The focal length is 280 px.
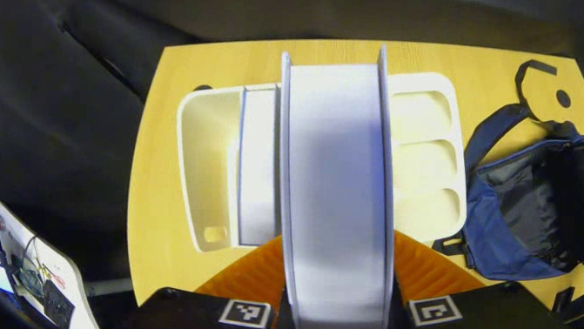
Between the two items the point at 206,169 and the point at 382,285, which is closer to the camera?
the point at 382,285

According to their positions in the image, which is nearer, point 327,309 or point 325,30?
point 327,309

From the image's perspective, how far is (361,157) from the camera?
110mm

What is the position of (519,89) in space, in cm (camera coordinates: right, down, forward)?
(46.9, -15.6, 41.0)

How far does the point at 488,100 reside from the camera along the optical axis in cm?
42.9

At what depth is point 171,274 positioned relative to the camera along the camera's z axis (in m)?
0.44

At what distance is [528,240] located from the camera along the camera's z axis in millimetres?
347

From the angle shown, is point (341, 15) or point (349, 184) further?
point (341, 15)

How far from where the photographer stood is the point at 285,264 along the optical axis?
0.11m

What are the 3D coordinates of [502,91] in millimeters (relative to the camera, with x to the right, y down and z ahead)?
(429, -152, 426)

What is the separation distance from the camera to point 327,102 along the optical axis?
0.373 feet

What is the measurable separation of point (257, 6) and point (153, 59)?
381 mm

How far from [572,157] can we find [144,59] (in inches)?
39.74

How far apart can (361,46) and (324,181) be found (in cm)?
47.4

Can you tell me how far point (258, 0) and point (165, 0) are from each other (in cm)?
18.2

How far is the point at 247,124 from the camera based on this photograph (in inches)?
9.09

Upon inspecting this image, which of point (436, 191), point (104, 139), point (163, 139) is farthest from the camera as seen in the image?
point (104, 139)

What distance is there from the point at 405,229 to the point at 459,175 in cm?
9.3

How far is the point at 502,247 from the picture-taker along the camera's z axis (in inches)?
13.75

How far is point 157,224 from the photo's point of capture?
1.497 feet

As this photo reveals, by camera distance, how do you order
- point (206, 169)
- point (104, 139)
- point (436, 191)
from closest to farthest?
point (436, 191)
point (206, 169)
point (104, 139)

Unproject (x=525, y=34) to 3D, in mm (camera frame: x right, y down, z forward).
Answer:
(486, -289, 360)

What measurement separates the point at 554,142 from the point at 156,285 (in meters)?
0.78
